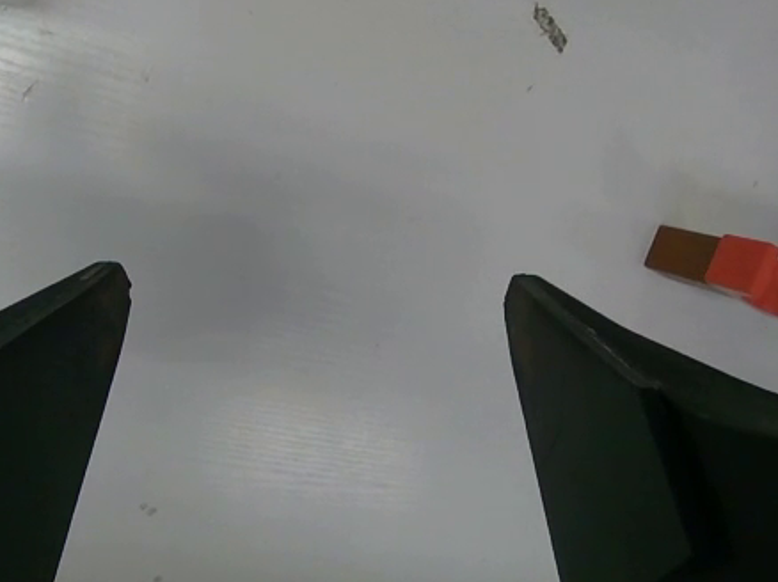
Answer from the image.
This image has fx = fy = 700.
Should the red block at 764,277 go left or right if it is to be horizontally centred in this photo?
left

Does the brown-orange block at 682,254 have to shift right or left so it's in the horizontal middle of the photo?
left

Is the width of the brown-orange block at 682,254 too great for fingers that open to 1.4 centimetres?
Yes

